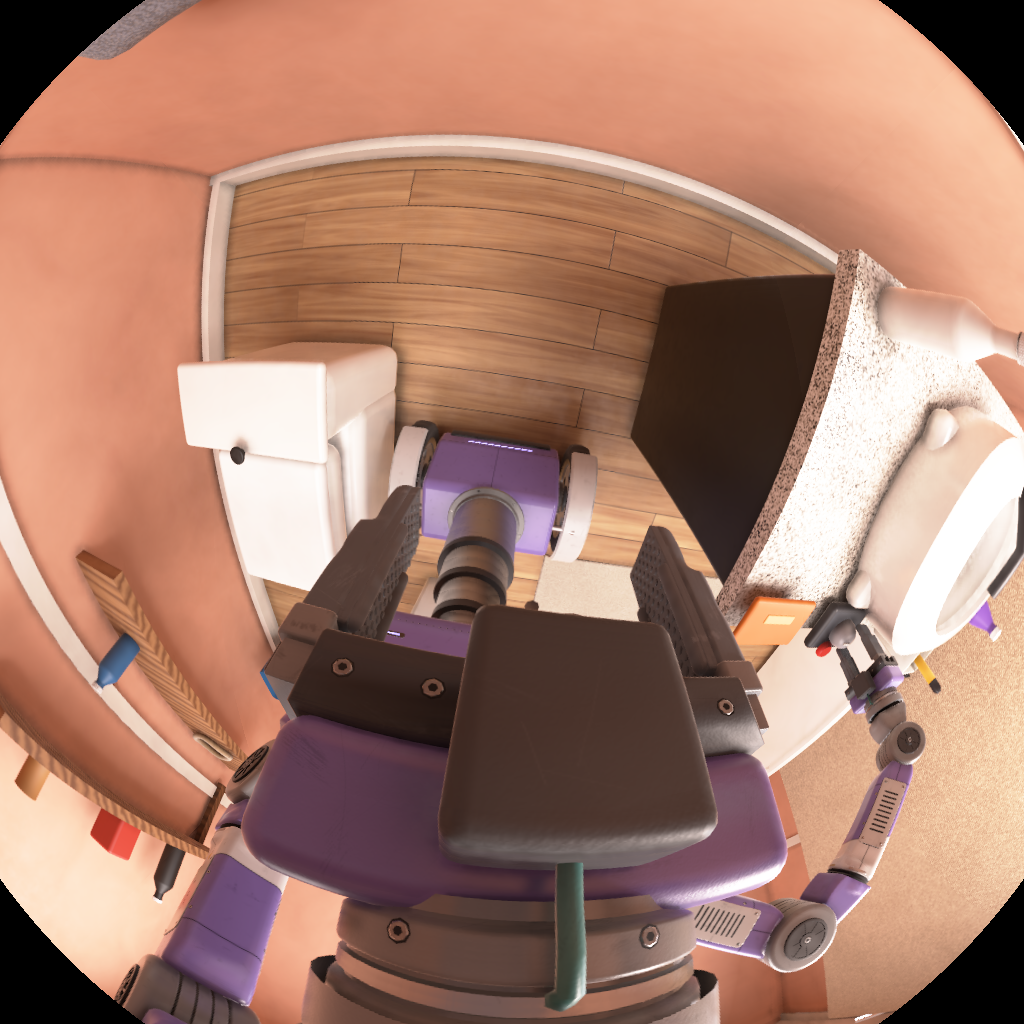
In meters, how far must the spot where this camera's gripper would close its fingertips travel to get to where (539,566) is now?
1.352

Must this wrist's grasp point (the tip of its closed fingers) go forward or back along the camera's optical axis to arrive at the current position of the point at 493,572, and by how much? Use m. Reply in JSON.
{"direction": "forward", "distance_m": 0.548}

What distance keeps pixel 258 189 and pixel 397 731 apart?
1.640 metres

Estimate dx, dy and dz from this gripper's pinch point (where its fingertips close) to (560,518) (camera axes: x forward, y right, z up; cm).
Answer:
(99.7, 14.0, -1.0)

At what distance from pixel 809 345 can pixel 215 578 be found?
205.7 cm

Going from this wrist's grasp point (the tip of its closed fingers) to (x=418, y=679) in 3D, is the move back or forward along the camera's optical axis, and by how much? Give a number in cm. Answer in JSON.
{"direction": "back", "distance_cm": 9.4}

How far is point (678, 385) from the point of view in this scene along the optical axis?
2.729ft

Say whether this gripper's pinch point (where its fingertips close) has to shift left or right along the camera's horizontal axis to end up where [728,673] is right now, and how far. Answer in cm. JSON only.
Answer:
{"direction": "right", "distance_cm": 4.9}

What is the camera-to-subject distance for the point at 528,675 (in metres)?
0.045

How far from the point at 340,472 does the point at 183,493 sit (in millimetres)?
845

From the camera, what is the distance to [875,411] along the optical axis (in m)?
0.321

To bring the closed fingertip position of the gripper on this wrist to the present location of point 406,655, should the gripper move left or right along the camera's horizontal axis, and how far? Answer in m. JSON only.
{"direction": "left", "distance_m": 0.029}

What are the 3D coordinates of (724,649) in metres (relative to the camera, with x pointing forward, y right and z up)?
(0.092, 0.061, -0.039)

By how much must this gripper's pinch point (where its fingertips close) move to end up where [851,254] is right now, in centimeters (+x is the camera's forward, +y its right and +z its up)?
(8.5, 39.3, 31.4)

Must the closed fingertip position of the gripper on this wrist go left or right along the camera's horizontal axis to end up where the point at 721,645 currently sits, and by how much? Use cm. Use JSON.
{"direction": "right", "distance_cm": 5.2}

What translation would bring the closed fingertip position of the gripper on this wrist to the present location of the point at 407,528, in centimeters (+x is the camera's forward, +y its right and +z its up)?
(-3.1, -4.4, 0.4)

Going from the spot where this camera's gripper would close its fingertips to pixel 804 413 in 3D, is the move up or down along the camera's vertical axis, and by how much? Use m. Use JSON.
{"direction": "up", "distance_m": 0.134}

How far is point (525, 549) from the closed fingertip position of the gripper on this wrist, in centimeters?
84.9

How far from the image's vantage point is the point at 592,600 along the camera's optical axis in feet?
5.084

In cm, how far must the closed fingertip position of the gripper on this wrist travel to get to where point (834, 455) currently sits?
45.9
